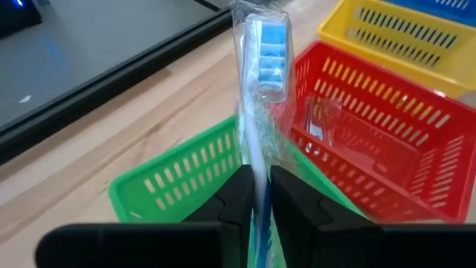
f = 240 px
Expressed in the hand's own frame, the displacement to the green basket at x=178, y=179 is 54 millimeters left, 33 millimeters down and 56 millimeters forward.
